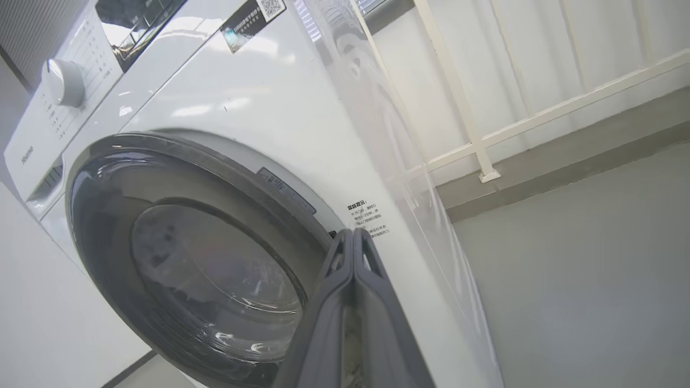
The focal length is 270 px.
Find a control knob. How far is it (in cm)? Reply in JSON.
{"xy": [61, 82], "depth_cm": 27.6}
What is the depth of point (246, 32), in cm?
21.7
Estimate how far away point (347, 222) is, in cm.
26.2
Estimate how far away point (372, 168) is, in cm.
23.4
